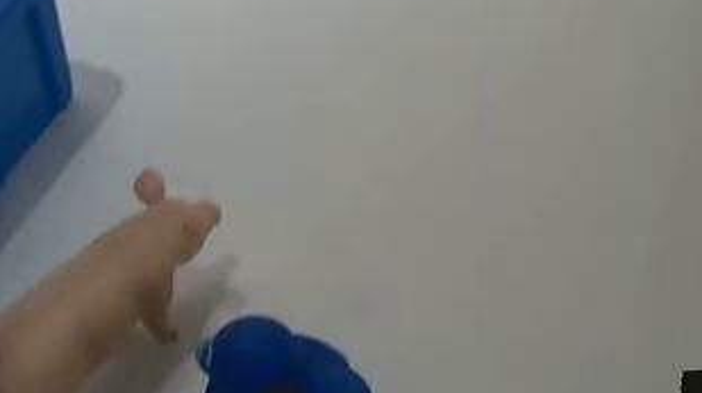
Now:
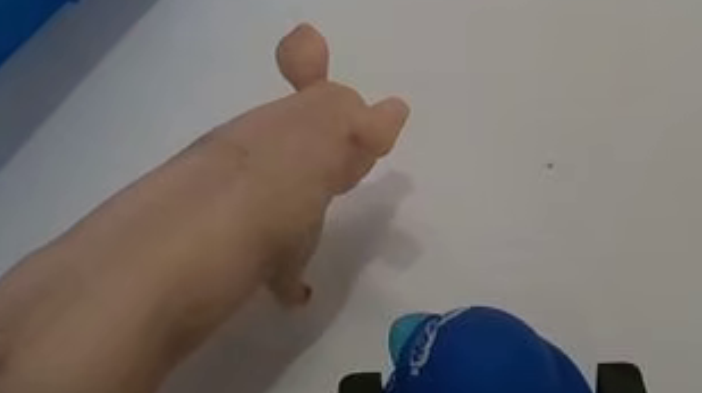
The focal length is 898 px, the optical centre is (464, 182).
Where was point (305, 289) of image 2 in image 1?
[173, 331]
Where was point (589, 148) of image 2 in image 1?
[352, 224]
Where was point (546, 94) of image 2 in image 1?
[322, 195]
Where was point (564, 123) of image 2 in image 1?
[335, 211]
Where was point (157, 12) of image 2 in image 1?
[58, 186]
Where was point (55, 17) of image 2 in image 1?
out of view
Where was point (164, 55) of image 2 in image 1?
[66, 211]
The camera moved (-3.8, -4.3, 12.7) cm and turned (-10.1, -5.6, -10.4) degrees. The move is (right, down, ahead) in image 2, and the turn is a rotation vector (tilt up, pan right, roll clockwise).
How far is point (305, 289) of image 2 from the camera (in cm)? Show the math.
Same point in image 1: (173, 331)
Lens distortion: small
With the camera's turn undone = (173, 331) rotated by (10.1, 5.6, 10.4) degrees = (262, 125)
Parallax in y = 125 − 289 = -164 px
Pixels from centre = 125 − 182 = -57 px
Depth = (focal length × move down − pixels from centre × move ahead) / parallax = (898 × (-4.3) − (-57) × 12.7) / (-164) = (-3861.4 − (-723.9)) / (-164) = -3137.5 / (-164) = 19.1 cm
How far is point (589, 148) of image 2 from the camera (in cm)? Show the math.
Same point in image 1: (352, 224)
Lens distortion: small
With the camera's turn undone = (352, 224) rotated by (10.1, 5.6, 10.4) degrees = (448, 53)
Parallax in x = 448 − 589 = -141 px
Pixels from centre = 448 − 464 = -16 px
Depth = (focal length × move right − pixels from centre × move ahead) / parallax = (898 × (-3.8) − (-16) × 12.7) / (-141) = (-3412.4 − (-203.2)) / (-141) = -3209.2 / (-141) = 22.8 cm
